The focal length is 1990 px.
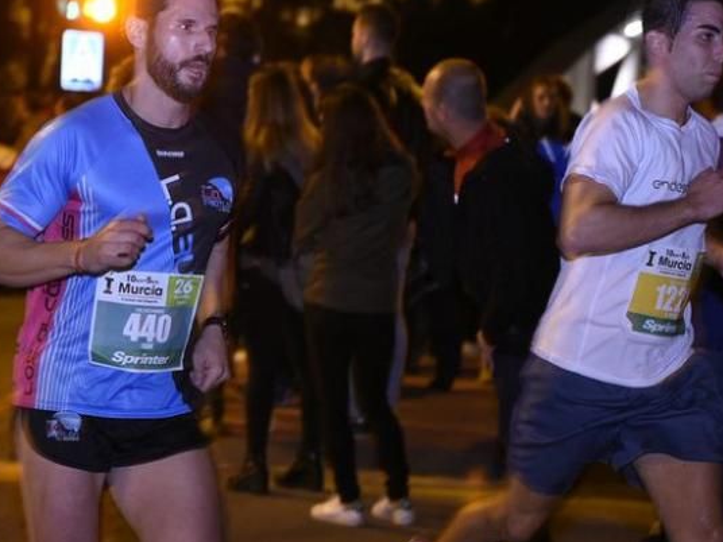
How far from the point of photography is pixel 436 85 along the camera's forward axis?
8.05 meters

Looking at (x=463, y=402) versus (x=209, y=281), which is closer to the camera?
(x=209, y=281)

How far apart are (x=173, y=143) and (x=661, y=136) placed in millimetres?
1398

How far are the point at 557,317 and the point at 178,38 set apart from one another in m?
1.41

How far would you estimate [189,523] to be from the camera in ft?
16.2

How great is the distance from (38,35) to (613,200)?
45.6 metres

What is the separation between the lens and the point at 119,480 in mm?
4972

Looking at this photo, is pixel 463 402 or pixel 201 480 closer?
pixel 201 480

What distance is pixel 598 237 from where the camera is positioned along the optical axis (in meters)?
5.29

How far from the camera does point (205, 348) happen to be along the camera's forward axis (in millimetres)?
5195

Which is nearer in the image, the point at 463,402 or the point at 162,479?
the point at 162,479

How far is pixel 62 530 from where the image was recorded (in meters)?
4.88

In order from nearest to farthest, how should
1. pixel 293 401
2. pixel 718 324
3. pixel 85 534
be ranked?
1. pixel 85 534
2. pixel 718 324
3. pixel 293 401

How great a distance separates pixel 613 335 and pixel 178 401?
1257mm

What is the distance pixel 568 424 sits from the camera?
5.55 metres

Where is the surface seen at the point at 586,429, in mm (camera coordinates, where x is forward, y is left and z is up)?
(5533, -621, -438)

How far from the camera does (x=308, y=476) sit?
371 inches

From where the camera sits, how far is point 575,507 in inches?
363

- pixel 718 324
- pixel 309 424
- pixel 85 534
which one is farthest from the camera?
pixel 309 424

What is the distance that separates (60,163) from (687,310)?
1.87 m

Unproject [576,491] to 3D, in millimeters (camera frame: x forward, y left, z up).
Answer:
(9583, -1030, -1057)

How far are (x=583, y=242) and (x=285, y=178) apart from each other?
13.0 feet

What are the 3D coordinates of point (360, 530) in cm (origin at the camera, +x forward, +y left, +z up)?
(851, 0, -111)
